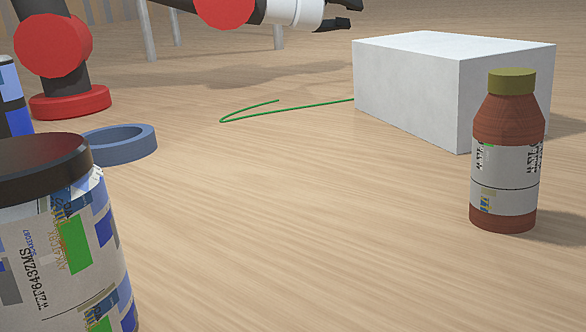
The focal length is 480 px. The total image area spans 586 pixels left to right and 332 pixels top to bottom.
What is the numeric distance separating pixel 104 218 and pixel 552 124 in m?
0.52

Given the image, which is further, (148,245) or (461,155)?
(461,155)

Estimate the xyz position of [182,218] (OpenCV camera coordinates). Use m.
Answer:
(-0.097, 0.046, 0.421)

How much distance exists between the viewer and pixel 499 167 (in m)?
0.33

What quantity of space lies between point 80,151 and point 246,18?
62.3 cm

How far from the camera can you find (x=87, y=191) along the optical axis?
0.775 feet

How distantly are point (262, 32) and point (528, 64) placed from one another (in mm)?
1609

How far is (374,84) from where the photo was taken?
2.099 ft

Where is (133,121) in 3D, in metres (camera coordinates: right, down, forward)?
(-0.254, -0.071, 0.765)

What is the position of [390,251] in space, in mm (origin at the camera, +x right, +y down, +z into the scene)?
(69, 60, 340)

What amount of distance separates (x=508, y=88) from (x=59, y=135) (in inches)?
11.01

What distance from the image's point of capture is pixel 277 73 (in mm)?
1049

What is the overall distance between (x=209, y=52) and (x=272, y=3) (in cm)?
72.0

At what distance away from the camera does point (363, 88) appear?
0.68 m

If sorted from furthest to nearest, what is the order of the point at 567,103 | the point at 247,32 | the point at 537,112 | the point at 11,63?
the point at 247,32, the point at 567,103, the point at 11,63, the point at 537,112

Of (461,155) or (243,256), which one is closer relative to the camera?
(243,256)

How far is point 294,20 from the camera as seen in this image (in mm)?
874

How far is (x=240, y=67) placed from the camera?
3.861ft

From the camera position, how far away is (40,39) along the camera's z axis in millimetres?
779

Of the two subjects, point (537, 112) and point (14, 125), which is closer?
point (537, 112)

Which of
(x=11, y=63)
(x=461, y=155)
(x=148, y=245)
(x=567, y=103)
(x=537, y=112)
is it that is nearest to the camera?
(x=537, y=112)

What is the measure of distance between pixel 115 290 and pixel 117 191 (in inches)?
9.94

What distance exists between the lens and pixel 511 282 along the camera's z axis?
0.29m
